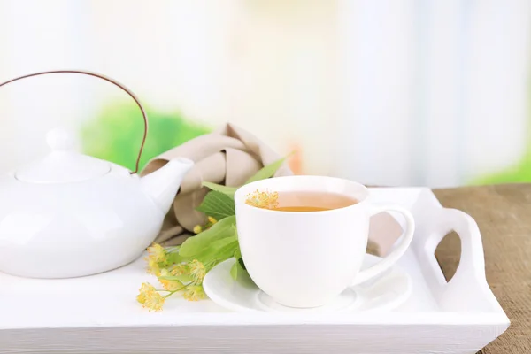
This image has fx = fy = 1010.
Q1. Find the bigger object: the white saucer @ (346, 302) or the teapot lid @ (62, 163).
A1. white saucer

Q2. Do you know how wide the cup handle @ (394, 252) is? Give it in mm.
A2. 34

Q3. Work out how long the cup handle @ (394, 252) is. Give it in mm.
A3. 63

